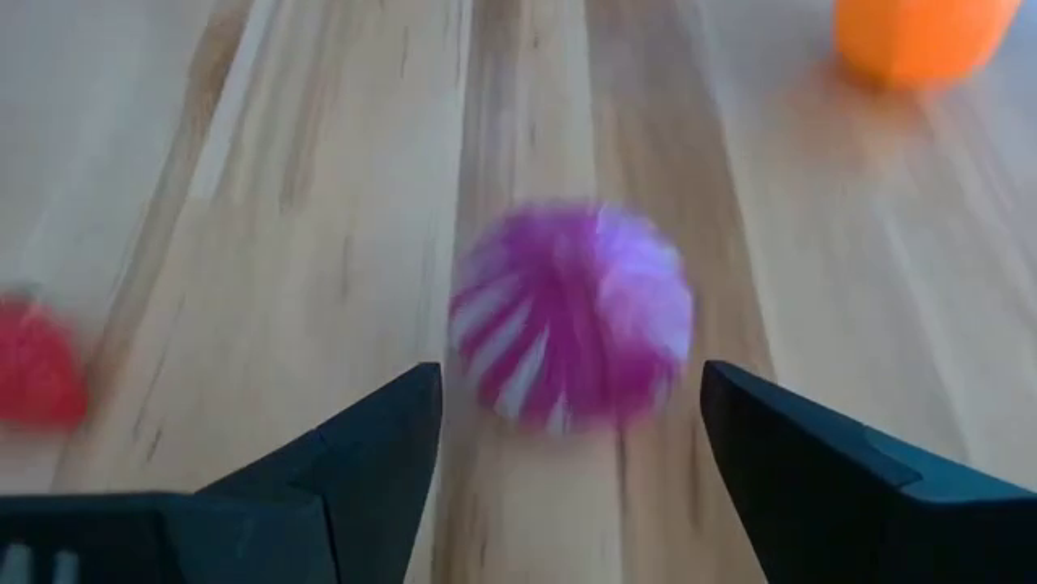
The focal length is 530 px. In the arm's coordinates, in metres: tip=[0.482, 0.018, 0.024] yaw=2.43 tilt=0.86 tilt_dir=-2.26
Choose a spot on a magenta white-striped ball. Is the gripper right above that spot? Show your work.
Magenta white-striped ball: pixel (571, 317)
Where the gripper would land: (581, 391)
Offset right in the image ~ -0.002 m
Offset up in the image ~ 0.014 m
Image right, in the arm's axes = (cos(yaw), sin(yaw)) = (cos(2.43), sin(2.43)) = (-0.757, 0.653)
Image up, in the arm's axes = (-sin(yaw), cos(yaw)) = (-0.653, -0.757)
Move = offset right * image right + offset up * image up = -0.002 * (-0.757, 0.653) + 0.014 * (-0.653, -0.757) = (-0.008, -0.012) m
Goal = tip + move = (0.482, 0.018) + (-0.008, -0.012) = (0.474, 0.006) m
Distance to move = sqrt((-0.008)**2 + (-0.012)**2) = 0.014 m
Lined up (within 0.02 m)? 0.014 < 0.02, so yes
